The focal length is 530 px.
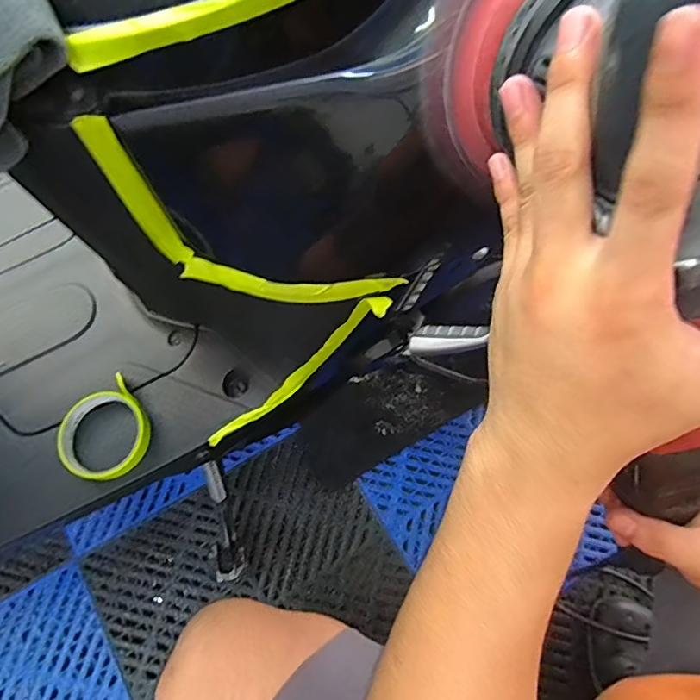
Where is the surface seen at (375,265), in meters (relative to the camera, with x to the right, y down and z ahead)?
(0.027, -0.090, 0.564)

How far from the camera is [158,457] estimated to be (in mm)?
537

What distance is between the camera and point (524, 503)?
22.7 cm

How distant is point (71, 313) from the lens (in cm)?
58.8

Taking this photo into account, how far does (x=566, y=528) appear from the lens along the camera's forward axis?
226 millimetres

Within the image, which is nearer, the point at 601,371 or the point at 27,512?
the point at 601,371

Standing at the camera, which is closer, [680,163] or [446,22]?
[680,163]

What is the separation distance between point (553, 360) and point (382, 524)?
2.043 ft

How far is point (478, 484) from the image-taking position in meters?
0.245

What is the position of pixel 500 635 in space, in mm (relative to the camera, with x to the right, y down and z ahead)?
(65, 124, 229)

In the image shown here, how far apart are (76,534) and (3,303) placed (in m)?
0.357

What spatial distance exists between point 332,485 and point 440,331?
41.6cm

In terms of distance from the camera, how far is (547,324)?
204 millimetres

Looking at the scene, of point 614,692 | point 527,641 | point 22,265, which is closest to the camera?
point 527,641

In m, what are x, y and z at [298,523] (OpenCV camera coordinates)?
(-0.076, 0.258, 0.786)

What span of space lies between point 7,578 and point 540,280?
830mm

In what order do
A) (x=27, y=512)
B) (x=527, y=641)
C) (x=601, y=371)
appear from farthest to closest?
(x=27, y=512), (x=527, y=641), (x=601, y=371)

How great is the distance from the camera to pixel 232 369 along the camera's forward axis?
1.786 feet

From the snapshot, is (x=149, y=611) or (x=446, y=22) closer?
(x=446, y=22)

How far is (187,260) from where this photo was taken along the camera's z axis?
0.406 metres

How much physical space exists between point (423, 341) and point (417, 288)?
0.167 ft

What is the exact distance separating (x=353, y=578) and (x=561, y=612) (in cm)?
28.2

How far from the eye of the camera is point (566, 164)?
7.48 inches
